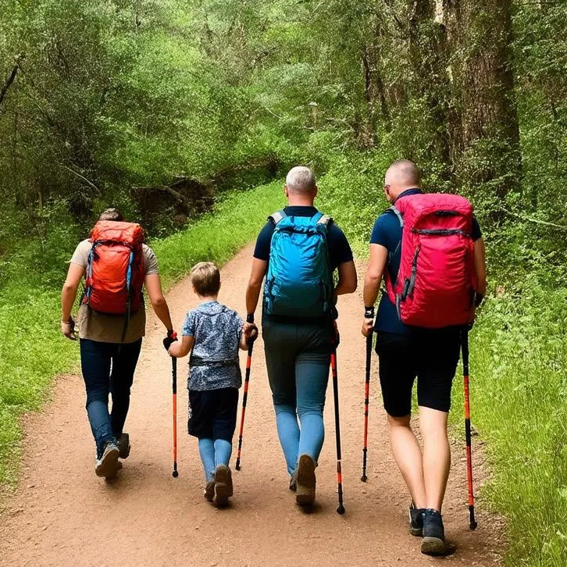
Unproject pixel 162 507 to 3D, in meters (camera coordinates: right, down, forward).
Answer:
(-0.85, 1.57, 4.73)

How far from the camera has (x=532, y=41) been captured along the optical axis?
6797mm

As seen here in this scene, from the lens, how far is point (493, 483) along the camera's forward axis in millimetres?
4569

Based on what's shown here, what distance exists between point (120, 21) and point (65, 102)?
4.53m

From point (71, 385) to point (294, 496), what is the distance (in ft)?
13.0

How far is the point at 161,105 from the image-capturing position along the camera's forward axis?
712 inches

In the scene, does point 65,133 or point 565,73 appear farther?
point 65,133

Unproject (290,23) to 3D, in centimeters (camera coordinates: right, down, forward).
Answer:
(33, -1177, 3016)

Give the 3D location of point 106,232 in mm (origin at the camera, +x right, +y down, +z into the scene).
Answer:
(-1313, -379, 4908)

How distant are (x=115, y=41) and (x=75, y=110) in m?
2.43

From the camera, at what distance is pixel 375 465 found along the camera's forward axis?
5.34m

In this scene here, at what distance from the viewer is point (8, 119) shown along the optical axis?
53.8 ft

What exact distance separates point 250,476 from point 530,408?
214 cm

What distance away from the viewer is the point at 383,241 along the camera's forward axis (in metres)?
4.05

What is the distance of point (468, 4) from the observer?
28.2 ft

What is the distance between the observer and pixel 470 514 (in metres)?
4.13

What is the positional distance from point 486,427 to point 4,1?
13.6 meters

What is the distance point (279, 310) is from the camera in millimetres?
4310

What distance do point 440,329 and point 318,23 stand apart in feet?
58.8

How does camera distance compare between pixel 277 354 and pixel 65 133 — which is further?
pixel 65 133

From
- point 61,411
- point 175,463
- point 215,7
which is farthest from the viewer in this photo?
point 215,7

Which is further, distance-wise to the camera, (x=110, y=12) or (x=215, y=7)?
(x=215, y=7)

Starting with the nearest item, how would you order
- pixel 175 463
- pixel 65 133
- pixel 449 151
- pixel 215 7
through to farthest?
pixel 175 463, pixel 449 151, pixel 65 133, pixel 215 7
